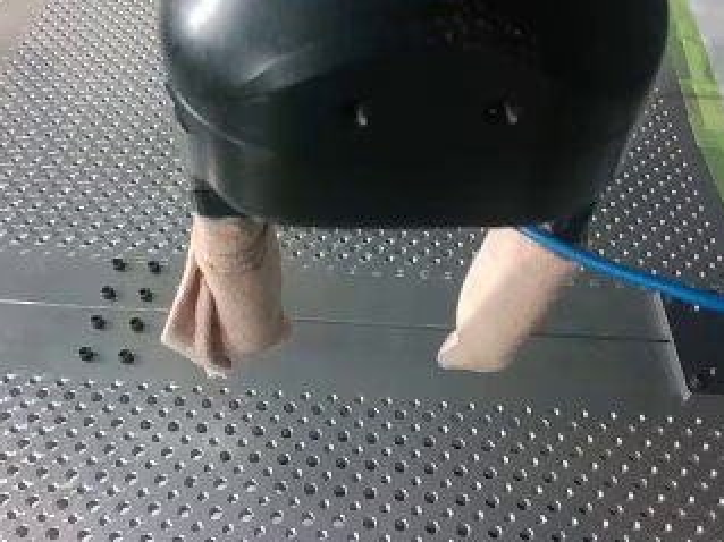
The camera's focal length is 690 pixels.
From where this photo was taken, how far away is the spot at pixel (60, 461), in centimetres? Maybe 46.2 cm.
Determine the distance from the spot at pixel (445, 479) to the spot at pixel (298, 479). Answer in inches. Straight line: 3.9 in.
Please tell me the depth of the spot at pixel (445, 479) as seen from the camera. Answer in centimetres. About 46.5 cm.
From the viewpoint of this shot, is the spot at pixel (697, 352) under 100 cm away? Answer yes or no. yes
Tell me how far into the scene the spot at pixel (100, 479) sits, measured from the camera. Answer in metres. Roughly 0.454 m from the viewpoint.
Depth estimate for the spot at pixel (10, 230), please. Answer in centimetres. 60.2 cm or so.
